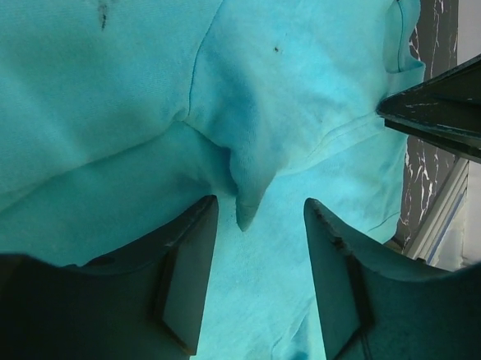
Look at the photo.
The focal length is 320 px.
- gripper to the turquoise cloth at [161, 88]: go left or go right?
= left
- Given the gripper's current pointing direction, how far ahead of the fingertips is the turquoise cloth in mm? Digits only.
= 16
